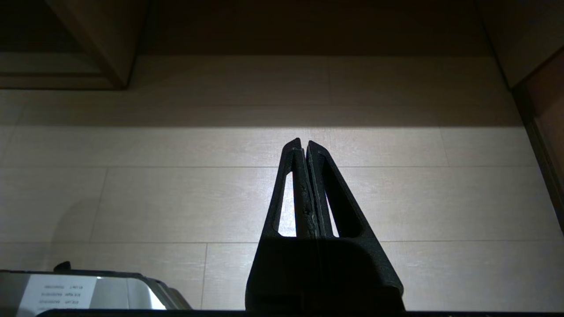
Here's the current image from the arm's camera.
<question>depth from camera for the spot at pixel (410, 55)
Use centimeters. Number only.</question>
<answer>91.4</answer>
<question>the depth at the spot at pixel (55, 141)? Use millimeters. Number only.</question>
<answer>768</answer>
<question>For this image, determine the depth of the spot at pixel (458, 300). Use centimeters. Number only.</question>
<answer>63.3</answer>
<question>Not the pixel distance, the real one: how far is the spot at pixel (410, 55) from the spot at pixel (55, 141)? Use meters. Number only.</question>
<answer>1.077</answer>
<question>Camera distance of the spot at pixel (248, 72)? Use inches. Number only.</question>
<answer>34.5</answer>
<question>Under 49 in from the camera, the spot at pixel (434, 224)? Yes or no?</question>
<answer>Yes.</answer>
